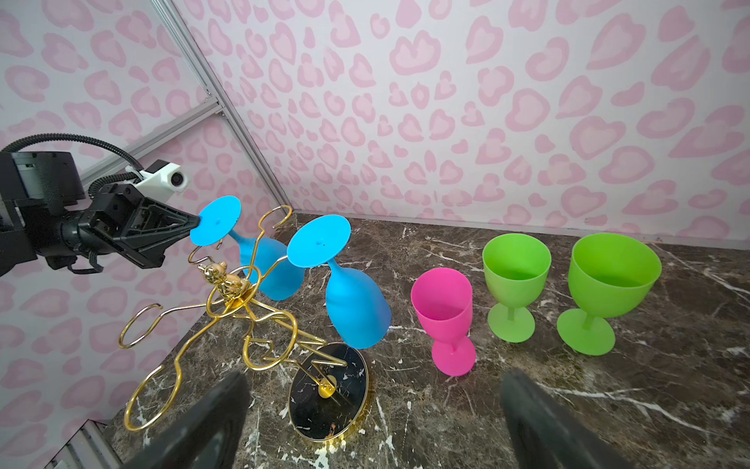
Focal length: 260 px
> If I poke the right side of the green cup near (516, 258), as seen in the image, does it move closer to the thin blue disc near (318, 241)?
yes
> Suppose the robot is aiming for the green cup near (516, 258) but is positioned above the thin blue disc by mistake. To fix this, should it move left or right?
right
